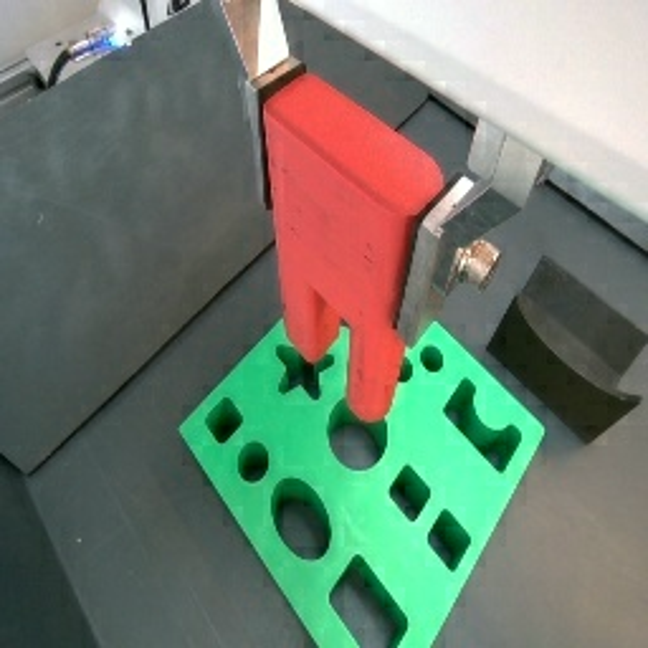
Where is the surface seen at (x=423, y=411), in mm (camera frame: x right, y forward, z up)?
(94, 347, -56)

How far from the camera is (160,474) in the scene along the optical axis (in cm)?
37.1

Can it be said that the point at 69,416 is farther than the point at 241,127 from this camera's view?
No

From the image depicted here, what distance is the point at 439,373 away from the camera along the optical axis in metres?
0.362

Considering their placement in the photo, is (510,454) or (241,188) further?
(241,188)

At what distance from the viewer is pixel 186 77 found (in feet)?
1.309

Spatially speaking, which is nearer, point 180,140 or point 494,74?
point 494,74

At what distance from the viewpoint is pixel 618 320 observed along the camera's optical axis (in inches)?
14.82

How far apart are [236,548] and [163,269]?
0.720 ft

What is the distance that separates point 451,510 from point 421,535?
30mm

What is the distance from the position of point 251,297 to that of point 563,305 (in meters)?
0.324

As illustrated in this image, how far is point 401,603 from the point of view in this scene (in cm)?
28.5

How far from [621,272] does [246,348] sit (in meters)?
0.453

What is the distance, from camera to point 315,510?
13.81 inches

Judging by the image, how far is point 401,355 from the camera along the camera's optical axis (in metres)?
0.168

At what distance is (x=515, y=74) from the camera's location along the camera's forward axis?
0.067 metres

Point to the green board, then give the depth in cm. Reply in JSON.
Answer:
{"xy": [254, 436], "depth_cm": 33.6}

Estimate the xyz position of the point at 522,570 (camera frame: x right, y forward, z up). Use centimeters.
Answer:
(17.9, 34.0, -15.8)
